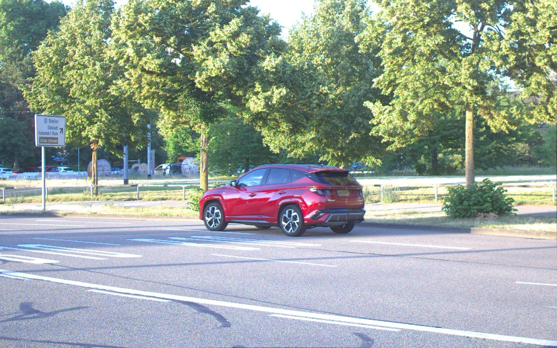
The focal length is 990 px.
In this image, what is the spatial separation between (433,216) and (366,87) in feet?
32.8

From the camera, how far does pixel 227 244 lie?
20.3 metres

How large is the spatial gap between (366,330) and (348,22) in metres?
30.3

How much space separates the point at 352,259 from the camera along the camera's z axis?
16.8 metres

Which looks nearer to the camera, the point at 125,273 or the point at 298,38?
the point at 125,273

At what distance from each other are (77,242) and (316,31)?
21.9 metres

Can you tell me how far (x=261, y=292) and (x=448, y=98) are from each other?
16938mm

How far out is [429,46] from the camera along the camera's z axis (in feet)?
87.6

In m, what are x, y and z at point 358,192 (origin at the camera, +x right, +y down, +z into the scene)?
(1.79, 0.47, 21.87)

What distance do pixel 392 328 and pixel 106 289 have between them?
4269 millimetres

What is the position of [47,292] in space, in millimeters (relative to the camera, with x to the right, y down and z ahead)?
(-2783, 1469, 12048)

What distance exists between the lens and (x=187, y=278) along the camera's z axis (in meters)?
13.6

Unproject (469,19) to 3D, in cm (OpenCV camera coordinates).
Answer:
(485, -377, 2497)

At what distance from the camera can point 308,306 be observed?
10982mm

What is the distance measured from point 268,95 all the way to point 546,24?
971 centimetres

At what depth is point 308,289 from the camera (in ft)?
41.0

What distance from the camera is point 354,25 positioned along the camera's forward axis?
38.8m

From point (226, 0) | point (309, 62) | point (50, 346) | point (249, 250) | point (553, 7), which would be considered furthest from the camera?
point (309, 62)

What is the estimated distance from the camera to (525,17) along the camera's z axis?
25224 millimetres

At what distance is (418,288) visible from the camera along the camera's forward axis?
41.9 ft

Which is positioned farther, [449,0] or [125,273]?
[449,0]

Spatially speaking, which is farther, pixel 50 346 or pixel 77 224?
pixel 77 224

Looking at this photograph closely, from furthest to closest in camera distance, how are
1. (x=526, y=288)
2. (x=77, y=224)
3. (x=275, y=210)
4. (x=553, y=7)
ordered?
(x=77, y=224)
(x=553, y=7)
(x=275, y=210)
(x=526, y=288)
